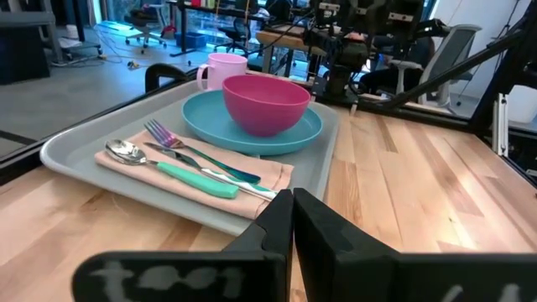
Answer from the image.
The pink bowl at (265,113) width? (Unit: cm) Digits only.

12.8

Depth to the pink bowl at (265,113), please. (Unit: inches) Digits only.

16.3

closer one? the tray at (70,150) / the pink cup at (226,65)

tray

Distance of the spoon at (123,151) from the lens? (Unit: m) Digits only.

0.359

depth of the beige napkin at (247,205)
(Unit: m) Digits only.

0.311

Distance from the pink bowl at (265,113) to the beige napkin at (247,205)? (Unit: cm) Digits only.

16.0

